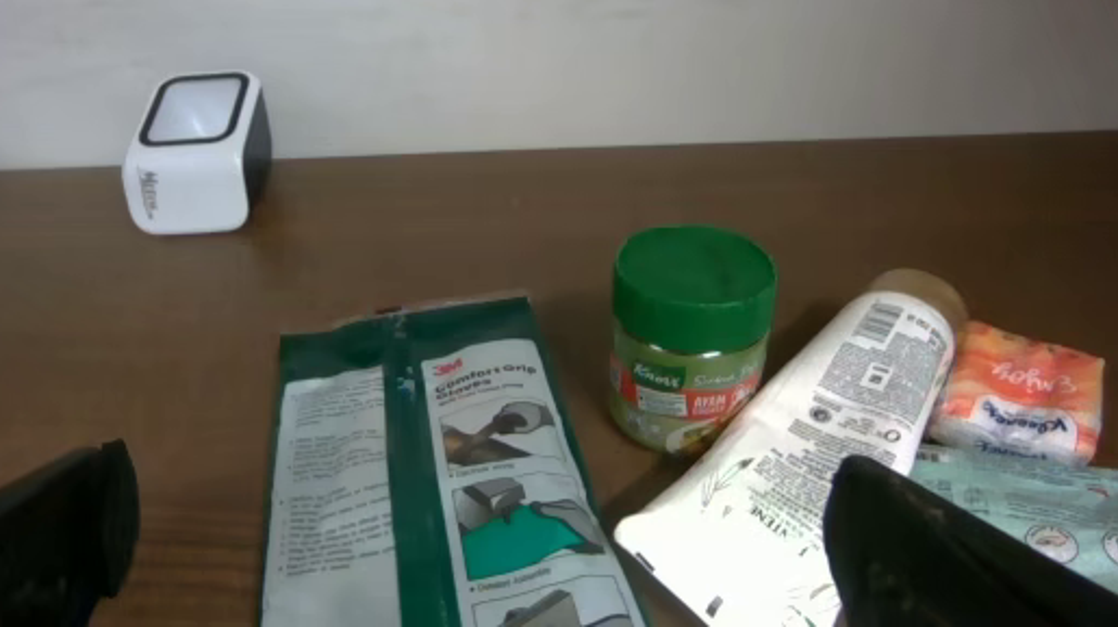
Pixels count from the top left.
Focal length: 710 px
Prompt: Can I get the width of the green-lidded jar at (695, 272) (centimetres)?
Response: 5.9

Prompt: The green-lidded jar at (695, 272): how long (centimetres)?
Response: 9.8

